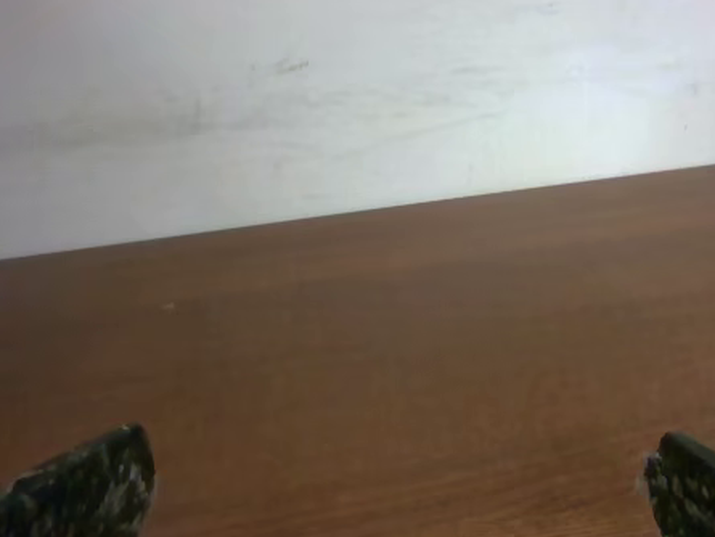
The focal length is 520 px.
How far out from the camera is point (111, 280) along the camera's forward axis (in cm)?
56.5

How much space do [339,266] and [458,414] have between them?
0.23 m

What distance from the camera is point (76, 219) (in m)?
0.64

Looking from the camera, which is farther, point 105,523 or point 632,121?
point 632,121

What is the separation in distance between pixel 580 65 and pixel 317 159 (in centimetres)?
31.3

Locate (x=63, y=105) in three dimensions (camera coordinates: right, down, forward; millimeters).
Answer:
(-305, -170, 577)

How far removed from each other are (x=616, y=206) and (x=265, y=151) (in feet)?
1.29

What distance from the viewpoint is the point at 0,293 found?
1.888 feet

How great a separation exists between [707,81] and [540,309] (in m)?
0.39

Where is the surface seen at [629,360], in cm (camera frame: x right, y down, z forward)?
(18.8, 6.4, 34.3)

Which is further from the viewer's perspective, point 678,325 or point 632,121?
point 632,121

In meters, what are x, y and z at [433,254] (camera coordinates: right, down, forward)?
(0.076, -0.014, 0.514)

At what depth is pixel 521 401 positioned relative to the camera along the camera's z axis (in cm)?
32.9

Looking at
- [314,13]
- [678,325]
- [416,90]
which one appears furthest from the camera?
[416,90]

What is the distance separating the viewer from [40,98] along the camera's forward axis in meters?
0.57

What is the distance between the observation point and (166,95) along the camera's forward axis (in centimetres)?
57.2

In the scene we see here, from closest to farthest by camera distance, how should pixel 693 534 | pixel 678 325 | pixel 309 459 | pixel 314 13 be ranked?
pixel 693 534
pixel 309 459
pixel 678 325
pixel 314 13

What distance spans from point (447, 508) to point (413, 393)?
9.1cm

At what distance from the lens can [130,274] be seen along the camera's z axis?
573 mm

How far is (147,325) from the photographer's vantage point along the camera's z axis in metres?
0.48

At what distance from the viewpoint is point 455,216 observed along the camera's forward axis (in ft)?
1.92

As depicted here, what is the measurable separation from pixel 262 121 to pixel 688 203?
47.3 cm

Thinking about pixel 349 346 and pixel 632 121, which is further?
pixel 632 121
